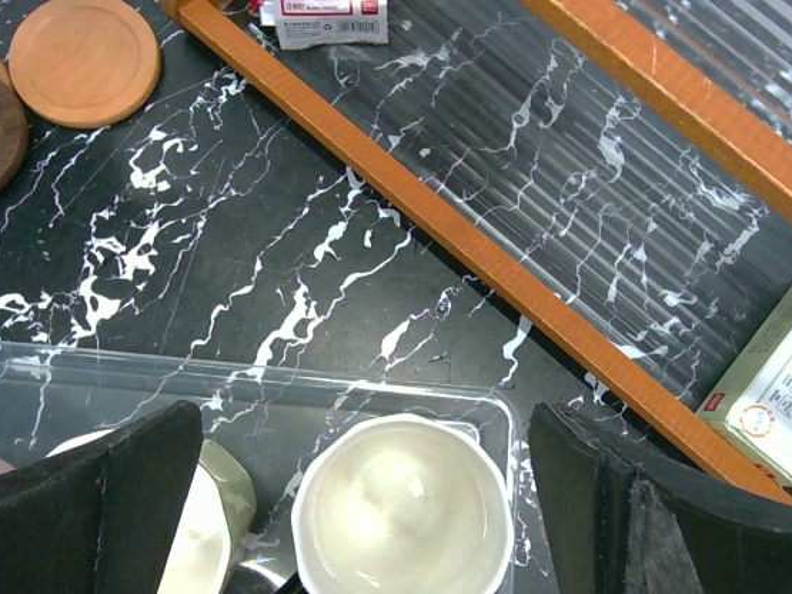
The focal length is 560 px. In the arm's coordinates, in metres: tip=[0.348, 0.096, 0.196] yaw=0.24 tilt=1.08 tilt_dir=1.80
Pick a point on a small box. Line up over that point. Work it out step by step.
Small box: at (779, 403)
Where the gripper would land: (363, 426)
Gap right in the picture ~ 0.225 m
Gap up in the picture ~ 0.017 m
Picture right, in the arm's axes = (cos(yaw), sin(yaw)) = (cos(0.24), sin(0.24)) = (0.971, 0.238)
Picture up, in the arm's axes = (-sin(yaw), cos(yaw)) = (-0.238, 0.971)
Move = gap right * picture right + gap up * picture up = 0.225 * (0.971, 0.238) + 0.017 * (-0.238, 0.971) = (0.214, 0.070) m
Target = tip + move = (0.348, 0.096) + (0.214, 0.070) = (0.562, 0.166) m
Length of the move = sqrt(0.214**2 + 0.070**2) = 0.225 m
Lined up before the move (within 0.02 m)? 0.225 >= 0.02, so no
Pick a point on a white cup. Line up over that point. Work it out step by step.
White cup: at (408, 564)
Where the gripper would land: (363, 426)
Gap right in the picture ~ 0.020 m
Gap up in the picture ~ -0.054 m
Picture right, in the arm's axes = (cos(yaw), sin(yaw)) = (cos(0.24), sin(0.24)) = (0.971, 0.238)
Picture up, in the arm's axes = (-sin(yaw), cos(yaw)) = (-0.238, 0.971)
Move = gap right * picture right + gap up * picture up = 0.020 * (0.971, 0.238) + (-0.054) * (-0.238, 0.971) = (0.032, -0.048) m
Target = tip + move = (0.348, 0.096) + (0.032, -0.048) = (0.380, 0.048) m
Length of the move = sqrt(0.032**2 + (-0.048)**2) = 0.058 m
Lined up before the move (within 0.02 m)? 0.058 >= 0.02, so no
